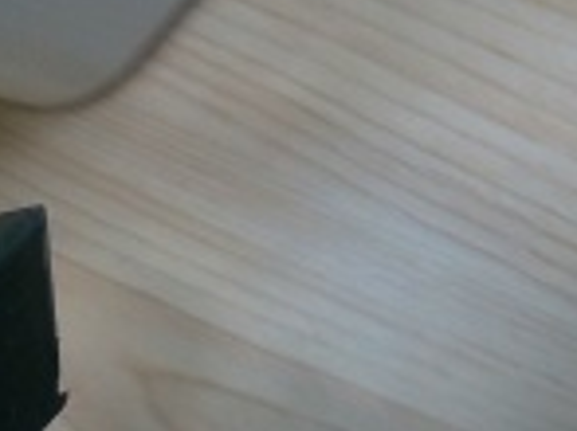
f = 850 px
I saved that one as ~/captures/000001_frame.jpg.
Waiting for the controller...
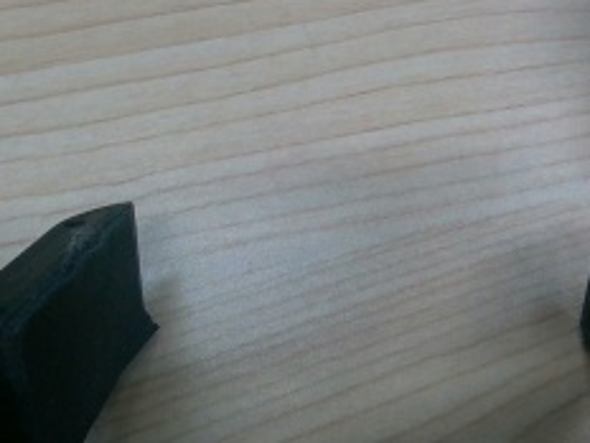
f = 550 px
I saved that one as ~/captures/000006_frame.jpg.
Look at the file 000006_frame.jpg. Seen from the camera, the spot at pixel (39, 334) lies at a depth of 6.2 cm.
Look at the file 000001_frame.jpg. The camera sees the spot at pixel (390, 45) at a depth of 16.4 cm.
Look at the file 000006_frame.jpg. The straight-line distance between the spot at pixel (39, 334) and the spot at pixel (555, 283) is 8.8 cm.
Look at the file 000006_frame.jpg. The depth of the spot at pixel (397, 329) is 9.9 cm.
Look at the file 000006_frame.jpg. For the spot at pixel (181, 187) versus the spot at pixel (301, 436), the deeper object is the spot at pixel (181, 187).
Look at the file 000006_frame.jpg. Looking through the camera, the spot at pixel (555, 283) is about 10.3 cm away.
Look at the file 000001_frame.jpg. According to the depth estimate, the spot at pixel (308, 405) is 12.8 cm from the camera.
